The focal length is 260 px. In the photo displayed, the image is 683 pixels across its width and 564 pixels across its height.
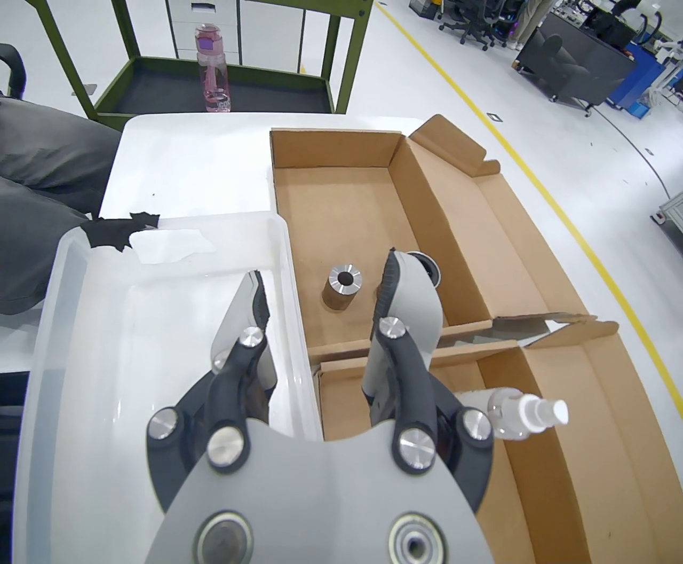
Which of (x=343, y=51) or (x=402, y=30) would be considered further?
(x=402, y=30)

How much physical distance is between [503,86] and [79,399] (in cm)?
363.3

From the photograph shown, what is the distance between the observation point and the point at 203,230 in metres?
0.252

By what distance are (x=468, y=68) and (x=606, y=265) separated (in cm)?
237.2

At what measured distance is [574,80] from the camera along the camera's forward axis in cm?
236.4

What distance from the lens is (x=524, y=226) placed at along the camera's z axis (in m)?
0.453

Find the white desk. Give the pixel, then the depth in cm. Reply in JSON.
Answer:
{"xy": [185, 134], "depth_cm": 43.2}

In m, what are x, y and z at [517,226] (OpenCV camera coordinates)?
(0.345, -0.088, 0.454)

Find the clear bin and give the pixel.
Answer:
[49, 331]

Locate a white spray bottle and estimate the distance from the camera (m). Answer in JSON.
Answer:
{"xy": [513, 414], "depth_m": 0.181}

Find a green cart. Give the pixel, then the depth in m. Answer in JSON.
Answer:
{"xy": [350, 75], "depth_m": 0.579}

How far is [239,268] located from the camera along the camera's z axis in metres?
0.324

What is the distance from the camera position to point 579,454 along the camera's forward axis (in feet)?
0.745

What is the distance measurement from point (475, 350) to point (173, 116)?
1.972 ft

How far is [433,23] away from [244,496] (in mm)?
4703

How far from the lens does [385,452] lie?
5.8 centimetres

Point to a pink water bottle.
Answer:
[213,70]

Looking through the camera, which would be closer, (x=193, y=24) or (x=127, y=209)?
(x=127, y=209)

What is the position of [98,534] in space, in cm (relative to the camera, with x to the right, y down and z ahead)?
(-20.4, 22.9, 19.5)

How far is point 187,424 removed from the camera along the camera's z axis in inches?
2.73

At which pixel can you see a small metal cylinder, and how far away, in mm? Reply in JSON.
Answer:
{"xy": [343, 288], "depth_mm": 278}

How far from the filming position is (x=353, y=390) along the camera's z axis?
27.8 cm

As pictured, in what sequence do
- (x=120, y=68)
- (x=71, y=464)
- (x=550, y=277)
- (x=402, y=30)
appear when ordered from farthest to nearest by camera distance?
(x=402, y=30), (x=120, y=68), (x=550, y=277), (x=71, y=464)
